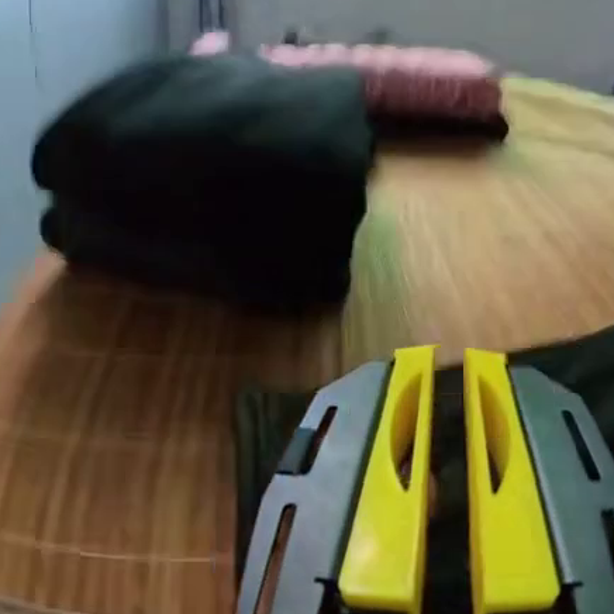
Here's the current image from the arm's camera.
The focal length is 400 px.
Q: depth from camera for the surface at (x=396, y=328)
A: Roughly 30.0 cm.
Q: Not the pixel distance, the real one: how far is the surface at (x=238, y=228) from the surface at (x=135, y=157)?
A: Estimated: 9.4 cm.
Q: Looking at this photo, is the surface at (x=238, y=228) or the surface at (x=400, y=235) farther from where the picture was taken?
A: Looks like the surface at (x=400, y=235).
